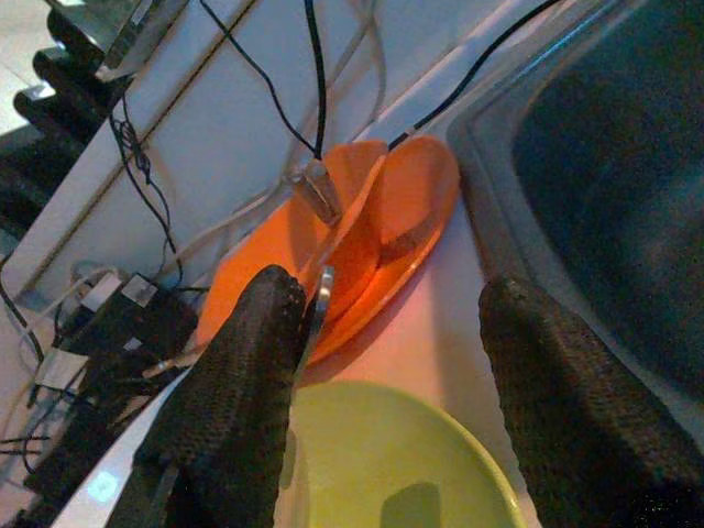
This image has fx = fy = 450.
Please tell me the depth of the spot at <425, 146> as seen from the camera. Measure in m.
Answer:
It's roughly 0.355 m from the lens.
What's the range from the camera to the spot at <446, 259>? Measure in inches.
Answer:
Depth: 10.3 in.
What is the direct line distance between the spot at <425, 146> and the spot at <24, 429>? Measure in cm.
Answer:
~62.2 cm
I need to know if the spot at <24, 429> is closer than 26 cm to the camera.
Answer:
no
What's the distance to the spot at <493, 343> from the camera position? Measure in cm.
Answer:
Approximately 9.4 cm.
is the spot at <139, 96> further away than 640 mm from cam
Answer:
no
